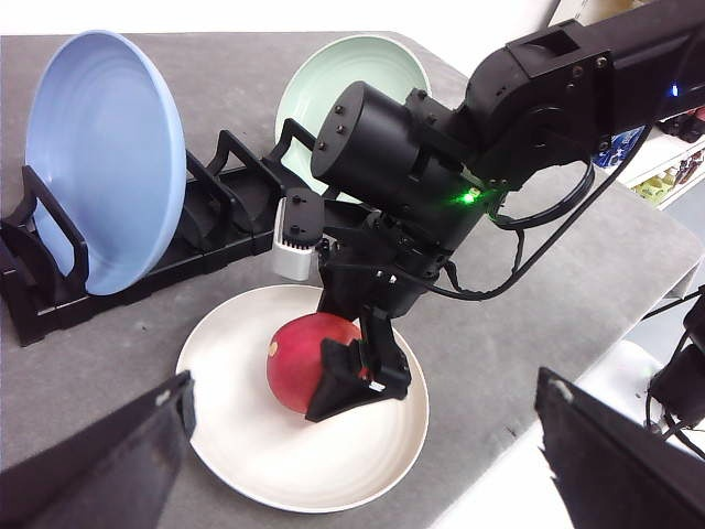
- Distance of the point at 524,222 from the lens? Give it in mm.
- It's 330 mm away.
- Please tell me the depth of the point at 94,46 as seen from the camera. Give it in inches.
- Roughly 15.4 in.
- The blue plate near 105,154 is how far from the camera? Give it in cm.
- Maybe 42.5 cm.
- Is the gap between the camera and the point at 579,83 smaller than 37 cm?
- yes
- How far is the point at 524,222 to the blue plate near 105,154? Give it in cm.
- I'd say 34.4 cm.
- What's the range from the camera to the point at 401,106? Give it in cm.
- It's 28.9 cm away.
